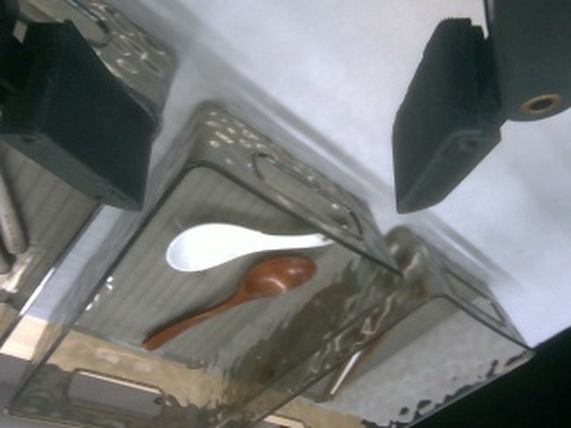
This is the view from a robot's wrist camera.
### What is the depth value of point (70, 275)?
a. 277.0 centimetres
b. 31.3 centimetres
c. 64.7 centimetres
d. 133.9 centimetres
b

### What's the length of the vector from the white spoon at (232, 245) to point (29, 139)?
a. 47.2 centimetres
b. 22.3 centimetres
b

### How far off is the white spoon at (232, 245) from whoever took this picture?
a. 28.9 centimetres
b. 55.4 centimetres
a

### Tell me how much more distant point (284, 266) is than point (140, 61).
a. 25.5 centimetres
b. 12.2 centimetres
b

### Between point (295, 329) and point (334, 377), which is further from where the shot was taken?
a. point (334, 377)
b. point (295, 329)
a

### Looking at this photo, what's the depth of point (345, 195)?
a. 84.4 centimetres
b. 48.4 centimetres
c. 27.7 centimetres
c

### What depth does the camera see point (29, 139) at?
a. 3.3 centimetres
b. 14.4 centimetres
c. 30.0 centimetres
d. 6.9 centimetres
d

